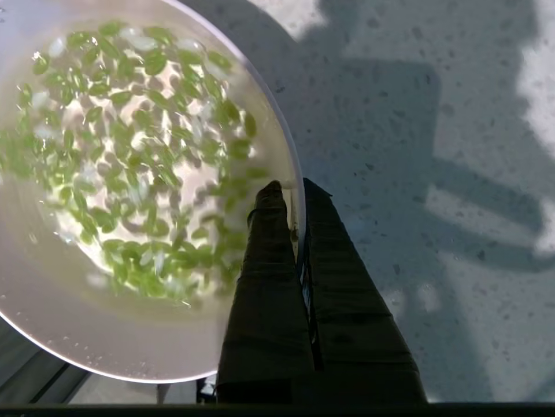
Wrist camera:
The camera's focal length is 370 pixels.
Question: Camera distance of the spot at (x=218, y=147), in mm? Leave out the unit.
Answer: 130

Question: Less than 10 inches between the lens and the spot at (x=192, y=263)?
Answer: Yes

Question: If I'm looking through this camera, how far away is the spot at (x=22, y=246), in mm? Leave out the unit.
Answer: 149

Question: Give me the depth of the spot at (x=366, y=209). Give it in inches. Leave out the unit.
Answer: 5.1

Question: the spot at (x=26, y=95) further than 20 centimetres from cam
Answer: No

